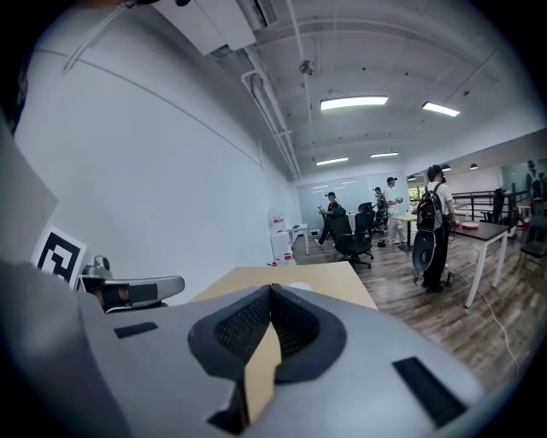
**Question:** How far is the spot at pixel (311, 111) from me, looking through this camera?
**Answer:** 8.4 ft

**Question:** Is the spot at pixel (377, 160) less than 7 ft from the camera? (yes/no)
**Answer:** No

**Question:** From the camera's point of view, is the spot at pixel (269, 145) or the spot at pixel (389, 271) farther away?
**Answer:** The spot at pixel (269, 145)

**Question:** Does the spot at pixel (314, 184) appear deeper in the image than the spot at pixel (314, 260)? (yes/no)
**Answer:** Yes

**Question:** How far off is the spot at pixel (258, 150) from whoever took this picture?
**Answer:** 7.2 ft

